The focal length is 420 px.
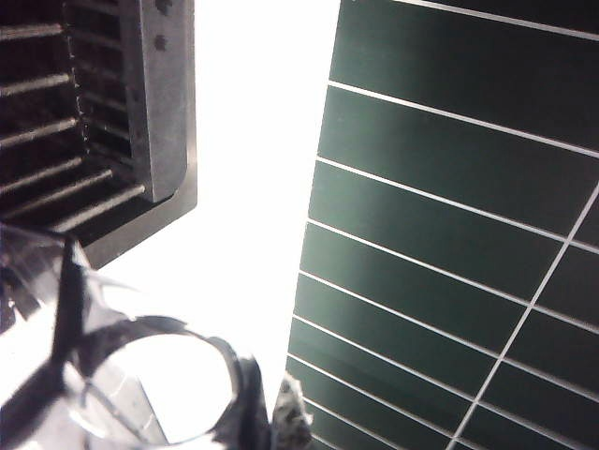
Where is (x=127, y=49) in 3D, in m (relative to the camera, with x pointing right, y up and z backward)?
(-0.109, 0.107, -0.262)

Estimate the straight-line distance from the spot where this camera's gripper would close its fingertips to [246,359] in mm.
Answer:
11

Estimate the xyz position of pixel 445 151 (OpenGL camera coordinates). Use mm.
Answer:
(124, 63, -375)

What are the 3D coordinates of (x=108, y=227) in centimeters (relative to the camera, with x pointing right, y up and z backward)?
(-13.4, -0.2, -29.0)

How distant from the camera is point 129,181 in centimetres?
31.4

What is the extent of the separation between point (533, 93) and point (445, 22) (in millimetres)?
86

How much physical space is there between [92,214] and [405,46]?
0.888 feet

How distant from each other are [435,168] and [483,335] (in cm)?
19.0

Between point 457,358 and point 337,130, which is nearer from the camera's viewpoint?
point 337,130

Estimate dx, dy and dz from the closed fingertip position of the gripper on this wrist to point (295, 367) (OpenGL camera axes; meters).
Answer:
(-0.005, -0.170, -0.520)

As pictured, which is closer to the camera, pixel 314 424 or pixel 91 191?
pixel 91 191

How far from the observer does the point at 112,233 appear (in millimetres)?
291

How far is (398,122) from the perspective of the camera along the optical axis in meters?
0.382

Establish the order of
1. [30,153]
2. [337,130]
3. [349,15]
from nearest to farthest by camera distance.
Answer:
1. [30,153]
2. [349,15]
3. [337,130]

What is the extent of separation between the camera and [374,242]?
1.491 feet

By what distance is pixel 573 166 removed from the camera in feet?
1.098

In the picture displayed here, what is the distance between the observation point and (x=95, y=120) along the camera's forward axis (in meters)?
0.305

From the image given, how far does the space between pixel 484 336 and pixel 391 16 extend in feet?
1.063

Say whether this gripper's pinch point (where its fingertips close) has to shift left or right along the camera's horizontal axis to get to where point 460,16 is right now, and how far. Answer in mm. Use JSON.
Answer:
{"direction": "right", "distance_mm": 126}

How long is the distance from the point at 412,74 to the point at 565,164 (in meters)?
0.141

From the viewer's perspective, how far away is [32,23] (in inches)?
10.44

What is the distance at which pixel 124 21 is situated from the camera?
0.254 meters

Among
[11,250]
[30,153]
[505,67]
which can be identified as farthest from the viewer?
[505,67]

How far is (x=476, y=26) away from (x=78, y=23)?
0.279 meters

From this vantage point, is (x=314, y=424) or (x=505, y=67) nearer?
(x=505, y=67)

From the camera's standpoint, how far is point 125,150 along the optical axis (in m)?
0.305

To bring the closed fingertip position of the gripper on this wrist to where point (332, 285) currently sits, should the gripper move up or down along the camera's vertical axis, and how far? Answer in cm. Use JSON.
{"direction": "down", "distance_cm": 3.7}
